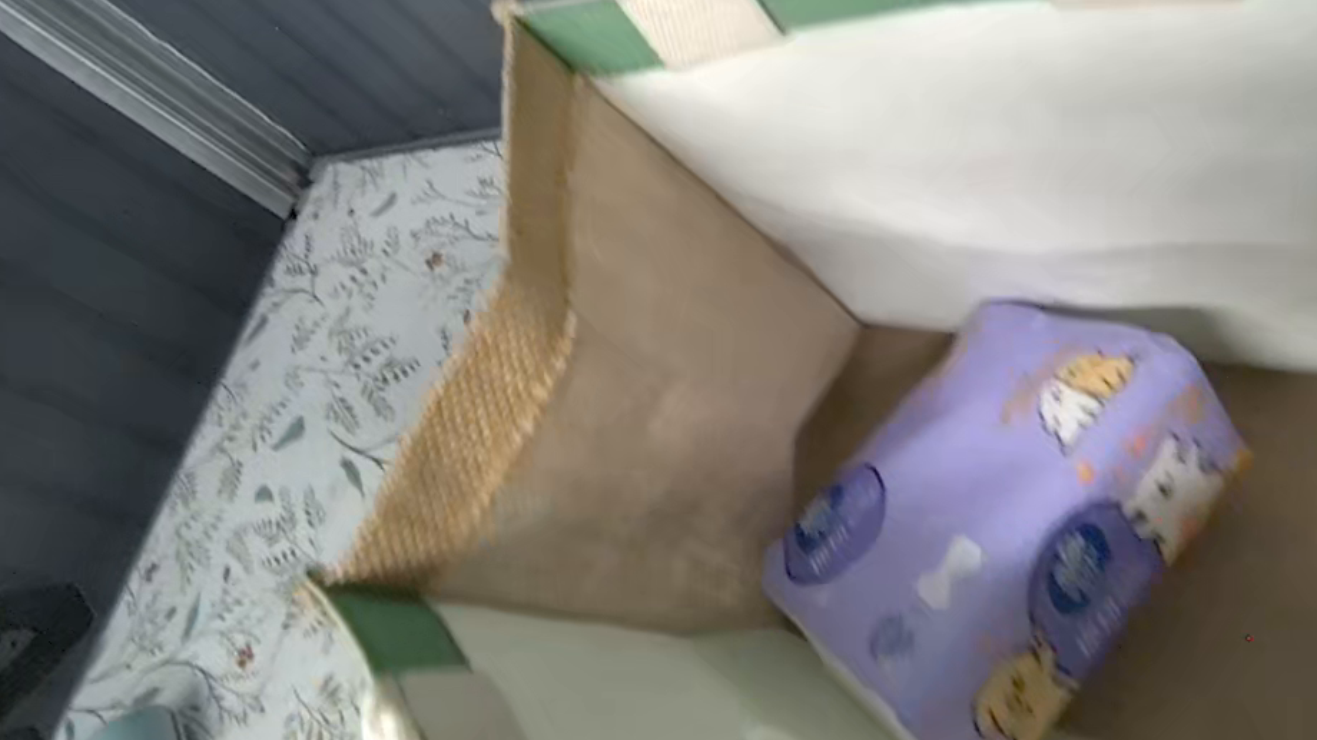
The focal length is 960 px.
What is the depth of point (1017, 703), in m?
0.276
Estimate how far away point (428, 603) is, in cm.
24.7
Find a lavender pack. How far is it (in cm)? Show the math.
Location: (1011, 548)
Endpoints: (860, 699), (1174, 341)
Size in the image = √((1174 − 860)² + (699 − 341)²) = 476 px
Actual size ≈ 13.7 cm
Depth = focal length × actual size ÷ size in the image = 960 × 13.7 ÷ 476 = 27.6 cm
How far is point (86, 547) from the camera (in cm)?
70.0
